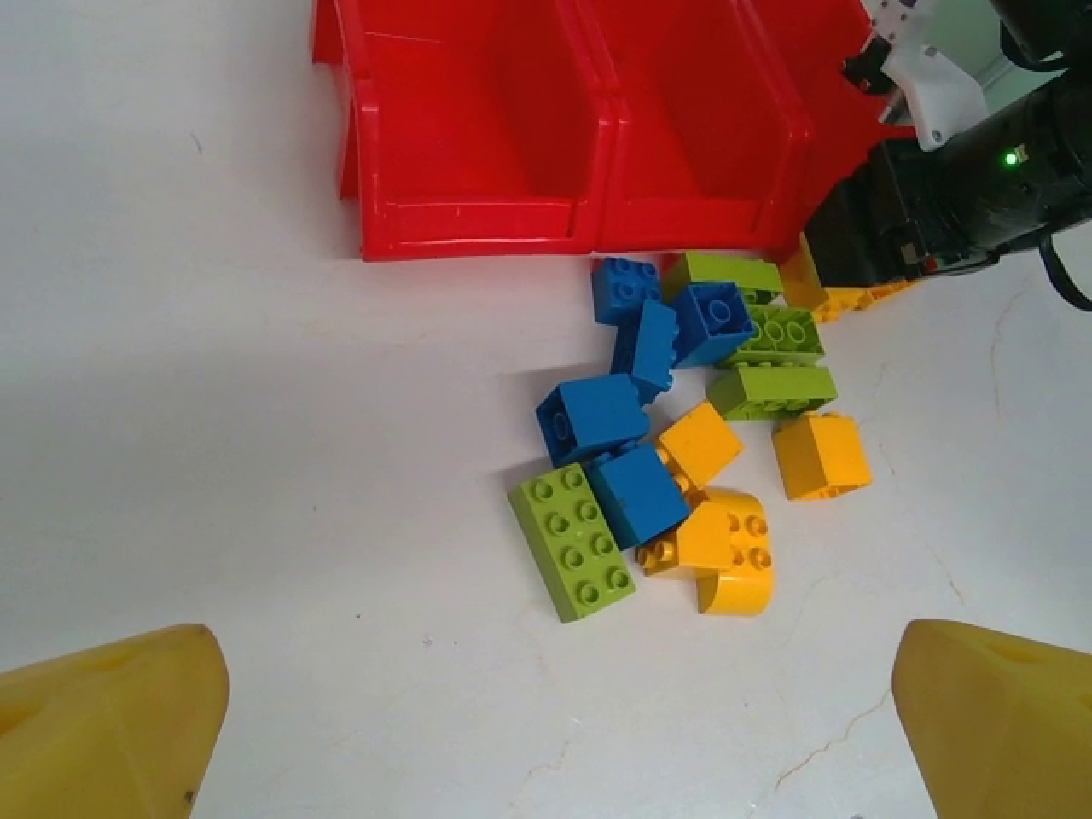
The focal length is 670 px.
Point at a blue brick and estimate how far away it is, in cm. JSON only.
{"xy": [589, 417], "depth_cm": 30.6}
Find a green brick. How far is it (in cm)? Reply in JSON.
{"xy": [555, 507], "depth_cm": 29.5}
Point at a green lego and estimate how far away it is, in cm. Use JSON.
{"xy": [695, 268], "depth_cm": 36.3}
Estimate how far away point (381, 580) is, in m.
0.277
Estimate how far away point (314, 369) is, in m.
0.300
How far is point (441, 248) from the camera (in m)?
0.313
